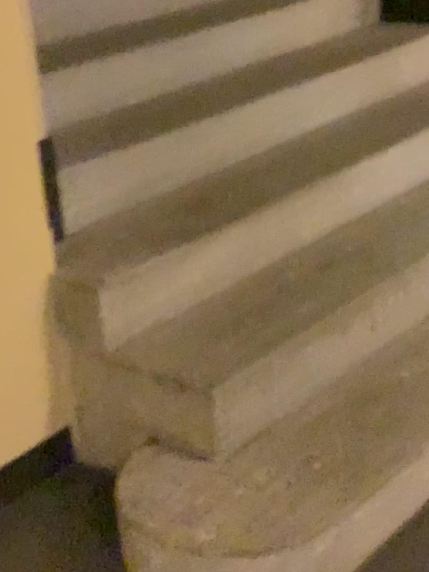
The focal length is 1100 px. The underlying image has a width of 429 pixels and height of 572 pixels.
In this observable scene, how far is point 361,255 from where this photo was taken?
2805mm

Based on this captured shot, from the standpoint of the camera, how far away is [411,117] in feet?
11.5

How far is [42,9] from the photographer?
332cm

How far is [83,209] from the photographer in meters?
2.64

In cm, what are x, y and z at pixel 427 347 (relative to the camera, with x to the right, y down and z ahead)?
(51, 15, 266)

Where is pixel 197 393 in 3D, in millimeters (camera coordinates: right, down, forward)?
(-36, 218, 2271)

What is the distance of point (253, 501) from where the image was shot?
2.13 meters

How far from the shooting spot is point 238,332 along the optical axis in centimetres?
246

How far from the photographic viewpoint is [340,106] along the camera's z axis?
3346 millimetres

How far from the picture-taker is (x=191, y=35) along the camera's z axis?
11.3ft

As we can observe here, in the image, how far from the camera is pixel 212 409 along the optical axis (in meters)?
2.26

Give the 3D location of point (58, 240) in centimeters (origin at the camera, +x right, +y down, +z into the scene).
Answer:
(-35, -10, 251)
